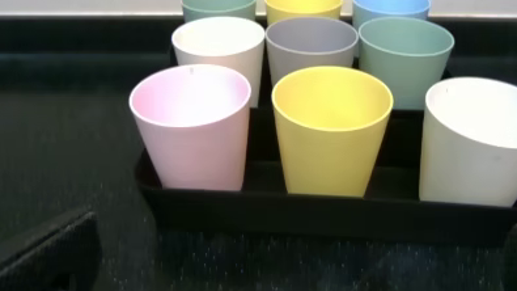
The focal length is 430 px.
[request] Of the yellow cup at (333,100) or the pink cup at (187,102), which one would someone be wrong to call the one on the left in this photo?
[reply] the yellow cup
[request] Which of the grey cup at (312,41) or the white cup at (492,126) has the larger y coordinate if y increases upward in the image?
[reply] the grey cup
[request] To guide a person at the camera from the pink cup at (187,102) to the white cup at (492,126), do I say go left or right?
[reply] right
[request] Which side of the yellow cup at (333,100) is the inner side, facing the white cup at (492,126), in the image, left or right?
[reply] right
